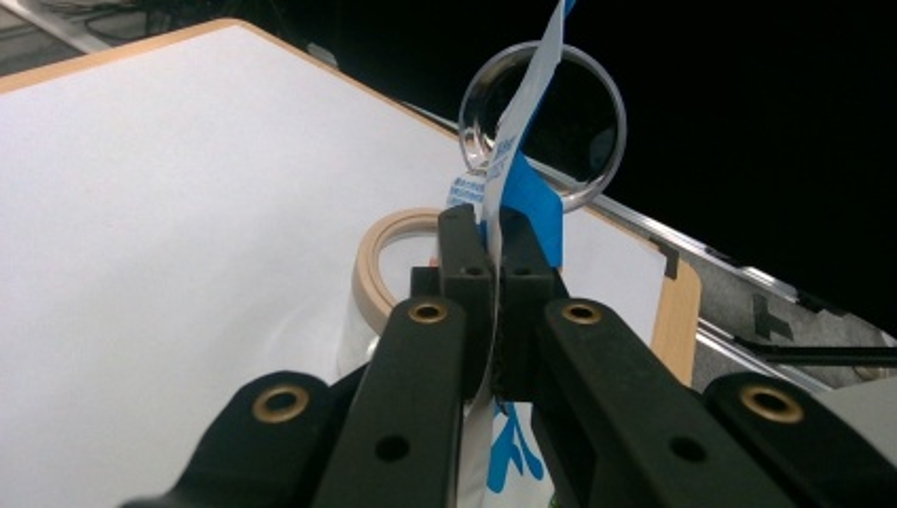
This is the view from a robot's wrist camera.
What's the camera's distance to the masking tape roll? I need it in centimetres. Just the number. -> 19.3
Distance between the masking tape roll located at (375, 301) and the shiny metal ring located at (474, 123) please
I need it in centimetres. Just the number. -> 10.0
